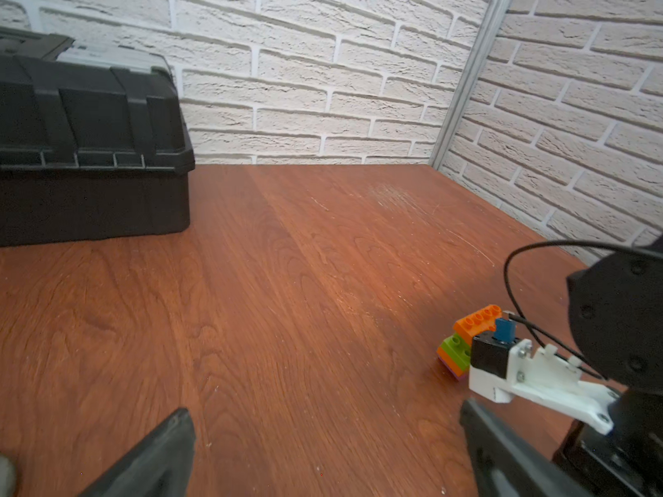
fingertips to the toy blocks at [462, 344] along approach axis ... 157 millimeters
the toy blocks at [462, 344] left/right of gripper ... Right
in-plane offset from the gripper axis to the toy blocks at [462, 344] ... 136 millimeters right; 119 millimeters down
